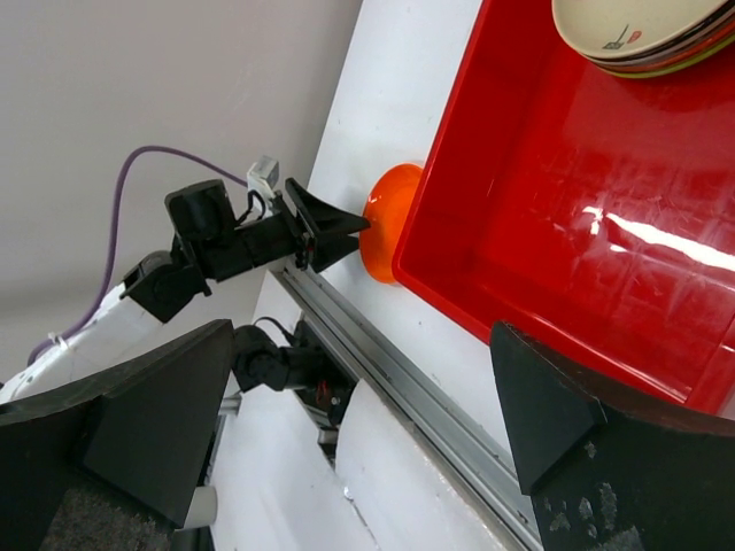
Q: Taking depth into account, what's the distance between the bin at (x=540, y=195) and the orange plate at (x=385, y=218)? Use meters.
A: 0.232
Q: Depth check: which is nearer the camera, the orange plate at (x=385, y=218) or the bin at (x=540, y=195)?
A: bin
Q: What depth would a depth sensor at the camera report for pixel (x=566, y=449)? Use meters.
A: 0.089
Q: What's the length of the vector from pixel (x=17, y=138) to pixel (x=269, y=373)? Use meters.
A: 0.504
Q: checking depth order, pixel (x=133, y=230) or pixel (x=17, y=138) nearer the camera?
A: pixel (x=17, y=138)
